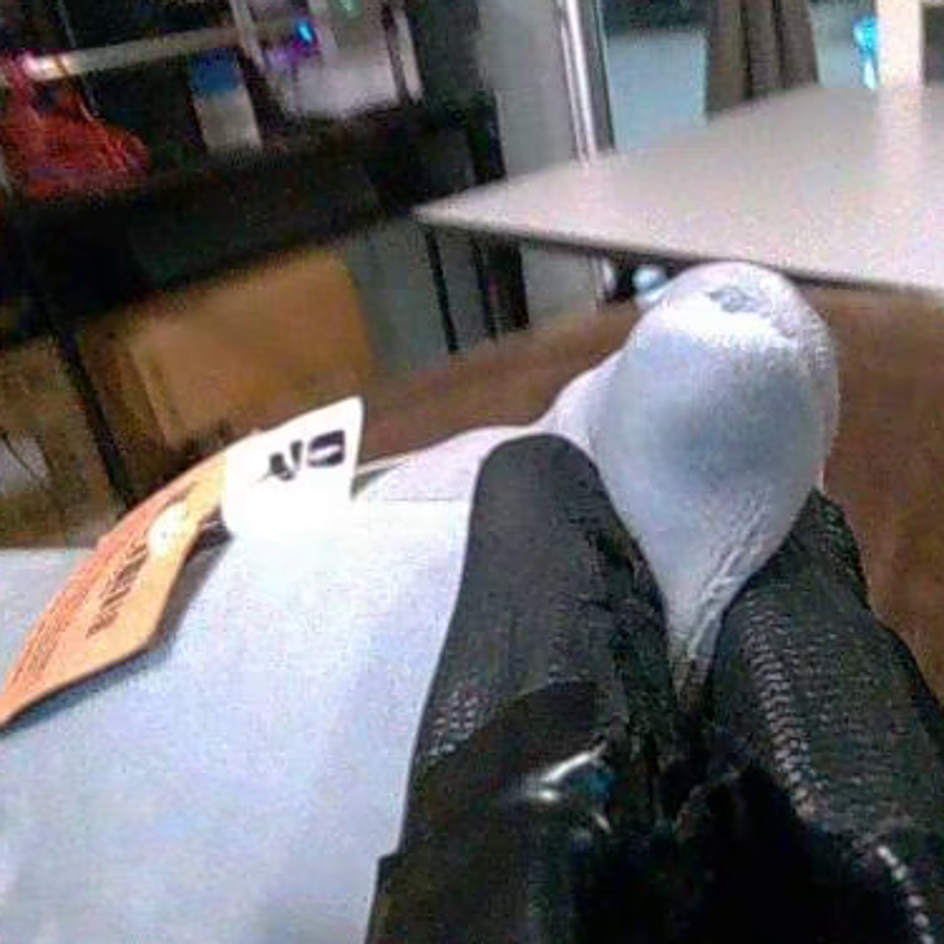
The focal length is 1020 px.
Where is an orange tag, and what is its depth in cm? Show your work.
Pixel: (101, 623)
Endpoints: (37, 703), (222, 471)
Apparent size = √((222 - 37)² + (703 - 471)²) = 297 px
Real size ≈ 4.1 cm
Depth = focal length · real size / apparent size = 1020 · 4.1 / 297 = 14.1 cm
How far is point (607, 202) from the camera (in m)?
0.954
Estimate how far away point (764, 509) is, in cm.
7.1
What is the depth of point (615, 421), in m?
0.075
